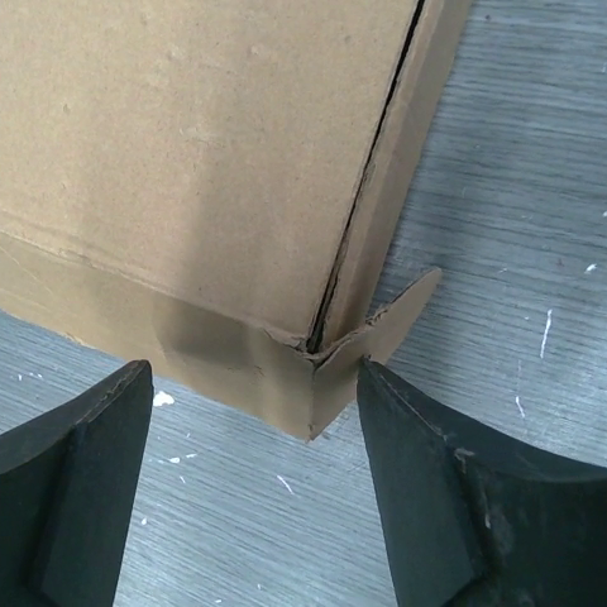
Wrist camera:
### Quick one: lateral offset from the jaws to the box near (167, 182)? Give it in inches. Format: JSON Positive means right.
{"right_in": -0.9}

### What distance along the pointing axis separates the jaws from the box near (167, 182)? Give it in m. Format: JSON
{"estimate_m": 0.033}

